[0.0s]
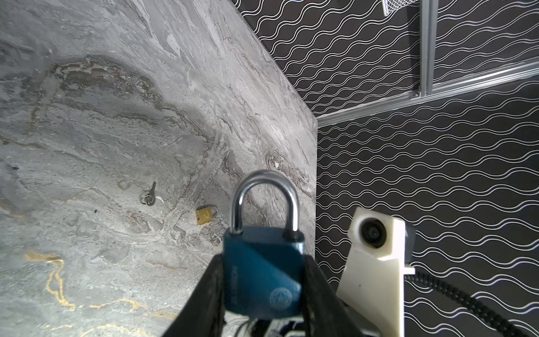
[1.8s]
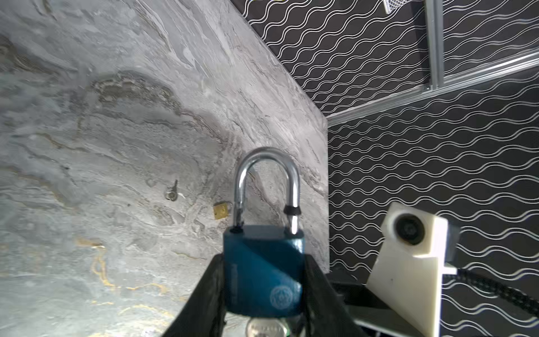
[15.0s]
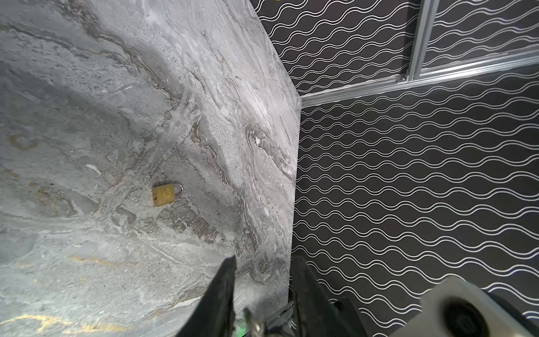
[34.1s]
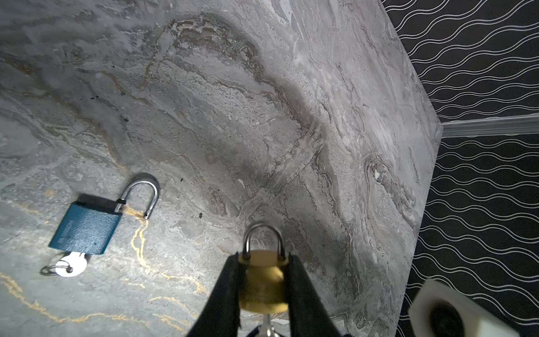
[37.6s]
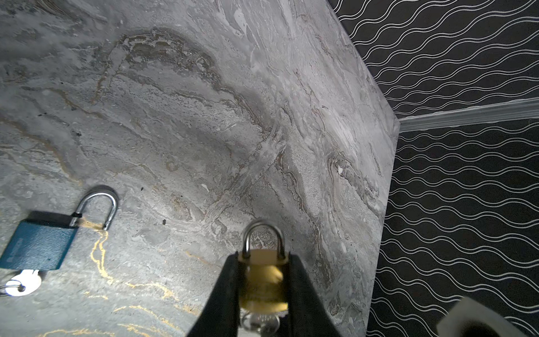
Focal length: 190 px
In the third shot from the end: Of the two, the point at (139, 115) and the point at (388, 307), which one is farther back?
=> The point at (388, 307)
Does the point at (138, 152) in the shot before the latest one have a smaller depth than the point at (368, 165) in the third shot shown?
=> Yes
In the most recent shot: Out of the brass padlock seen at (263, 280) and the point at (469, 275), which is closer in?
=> The brass padlock seen at (263, 280)
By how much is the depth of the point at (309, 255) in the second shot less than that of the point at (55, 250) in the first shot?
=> 10.7 centimetres
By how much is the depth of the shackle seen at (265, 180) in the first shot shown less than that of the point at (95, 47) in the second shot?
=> 17.1 centimetres
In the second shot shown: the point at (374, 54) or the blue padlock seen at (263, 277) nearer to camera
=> The blue padlock seen at (263, 277)
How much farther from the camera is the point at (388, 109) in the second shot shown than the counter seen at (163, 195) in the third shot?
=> 52.1 centimetres
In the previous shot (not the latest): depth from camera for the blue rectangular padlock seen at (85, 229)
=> 16.0 centimetres
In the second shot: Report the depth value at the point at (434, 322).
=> 12.3 centimetres
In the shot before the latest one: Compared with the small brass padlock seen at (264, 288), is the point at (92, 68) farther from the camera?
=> Yes
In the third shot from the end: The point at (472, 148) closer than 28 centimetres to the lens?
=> No
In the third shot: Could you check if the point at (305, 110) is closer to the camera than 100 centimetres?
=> Yes
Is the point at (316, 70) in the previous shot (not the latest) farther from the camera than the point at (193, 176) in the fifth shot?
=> Yes
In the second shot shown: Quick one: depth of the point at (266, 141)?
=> 50.4 centimetres
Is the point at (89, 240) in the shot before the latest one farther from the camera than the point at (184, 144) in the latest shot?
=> No
